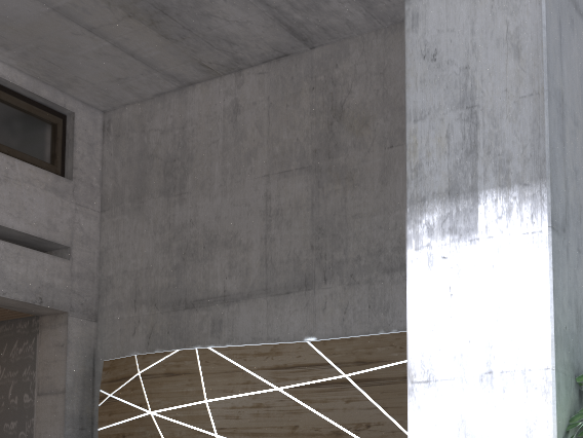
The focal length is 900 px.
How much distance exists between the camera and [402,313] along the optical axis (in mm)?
6278

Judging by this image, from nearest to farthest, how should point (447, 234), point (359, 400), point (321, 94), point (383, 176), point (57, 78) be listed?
1. point (447, 234)
2. point (359, 400)
3. point (383, 176)
4. point (321, 94)
5. point (57, 78)

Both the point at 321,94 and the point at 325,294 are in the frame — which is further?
the point at 321,94

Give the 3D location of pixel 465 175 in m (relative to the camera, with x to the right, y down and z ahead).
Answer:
(0.46, -0.11, 2.42)

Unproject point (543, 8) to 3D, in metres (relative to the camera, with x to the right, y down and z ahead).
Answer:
(0.65, -0.53, 2.43)

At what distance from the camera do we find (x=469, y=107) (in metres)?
2.47

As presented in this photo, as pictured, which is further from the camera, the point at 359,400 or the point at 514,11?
the point at 359,400

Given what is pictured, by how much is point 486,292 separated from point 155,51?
560 centimetres

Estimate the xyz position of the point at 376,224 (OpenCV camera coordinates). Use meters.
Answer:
(0.61, 0.04, 6.60)

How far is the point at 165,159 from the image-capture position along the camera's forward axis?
7.96 meters

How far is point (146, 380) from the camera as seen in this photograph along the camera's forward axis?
705 cm

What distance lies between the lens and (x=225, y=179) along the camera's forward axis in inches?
296

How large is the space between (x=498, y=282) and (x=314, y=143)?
16.0ft

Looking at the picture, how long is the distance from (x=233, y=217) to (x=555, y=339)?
534 cm

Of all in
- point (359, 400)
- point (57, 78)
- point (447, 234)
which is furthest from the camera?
point (57, 78)

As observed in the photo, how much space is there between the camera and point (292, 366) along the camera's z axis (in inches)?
259

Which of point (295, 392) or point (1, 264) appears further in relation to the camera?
point (1, 264)

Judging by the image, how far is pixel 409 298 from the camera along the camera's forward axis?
7.93 feet

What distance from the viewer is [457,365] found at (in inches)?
89.9

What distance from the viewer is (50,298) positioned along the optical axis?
24.9 feet

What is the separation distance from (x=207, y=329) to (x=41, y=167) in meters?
2.01

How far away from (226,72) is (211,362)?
2.42 metres

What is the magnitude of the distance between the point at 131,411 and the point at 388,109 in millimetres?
3030
